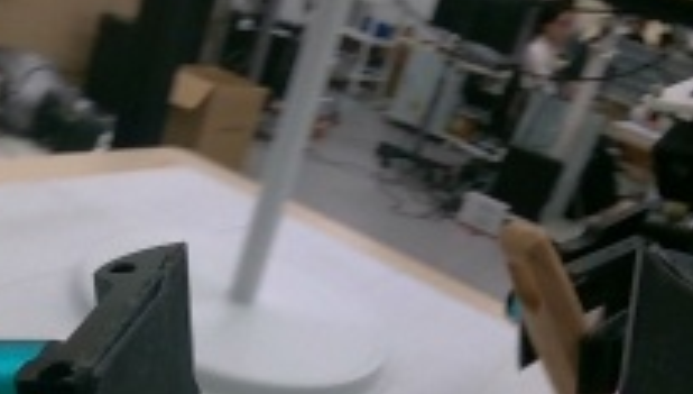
Q1. Depth reading at the spot at (425, 247)? Roughly is fine.
A1. It's 3.0 metres away.

Q2. Depth reading at the spot at (331, 143)? Roughly is fine.
A2. It's 4.0 metres away.

Q3. Depth reading at the spot at (408, 294)? Roughly is fine.
A3. It's 0.6 metres away.

Q4. Depth reading at the spot at (526, 8)? Roughly is fine.
A4. It's 3.7 metres away.

Q5. Depth reading at the spot at (576, 335)? Roughly is fine.
A5. It's 0.2 metres away.

Q6. Depth reading at the spot at (499, 203)? Roughly is fine.
A6. It's 3.5 metres away.

